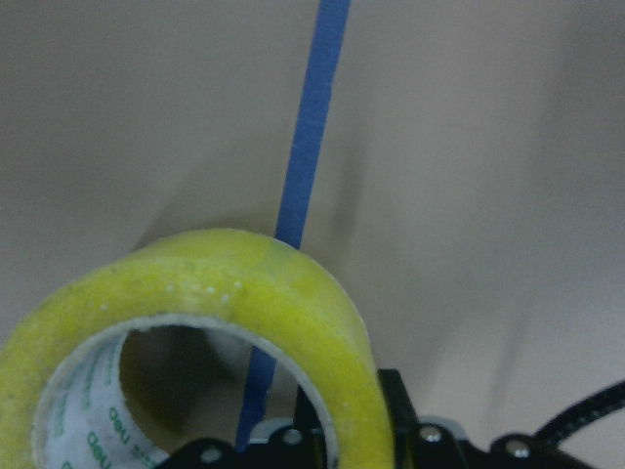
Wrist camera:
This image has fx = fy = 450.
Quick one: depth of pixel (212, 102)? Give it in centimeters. 15.5 cm
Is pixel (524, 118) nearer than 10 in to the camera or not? yes
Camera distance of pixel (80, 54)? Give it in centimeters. 15.2 cm
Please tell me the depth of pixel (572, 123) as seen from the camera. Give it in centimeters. 15.5 cm
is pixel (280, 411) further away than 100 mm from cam yes
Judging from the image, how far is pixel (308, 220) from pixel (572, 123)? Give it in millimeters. 98 mm
